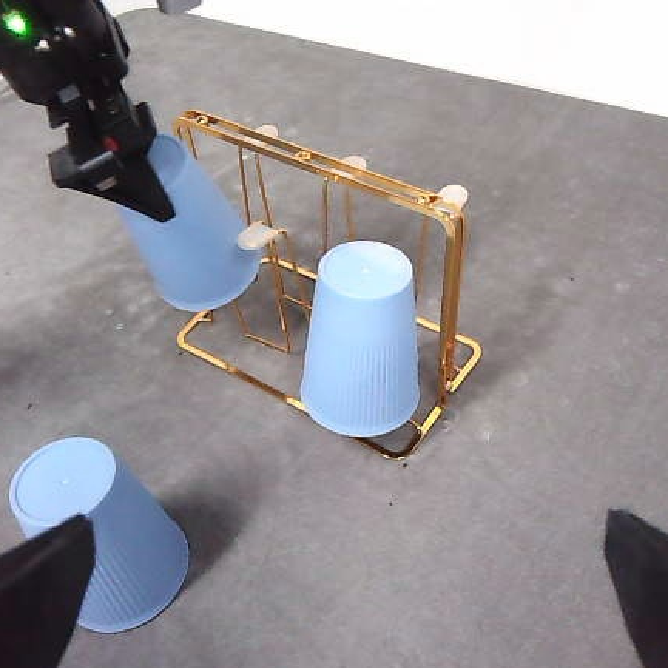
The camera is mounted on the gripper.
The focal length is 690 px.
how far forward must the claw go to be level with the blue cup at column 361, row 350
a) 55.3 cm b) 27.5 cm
b)
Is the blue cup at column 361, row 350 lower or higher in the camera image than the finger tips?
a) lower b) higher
b)
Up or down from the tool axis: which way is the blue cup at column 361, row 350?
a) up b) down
b)
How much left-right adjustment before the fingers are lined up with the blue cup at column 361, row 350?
0.7 cm right
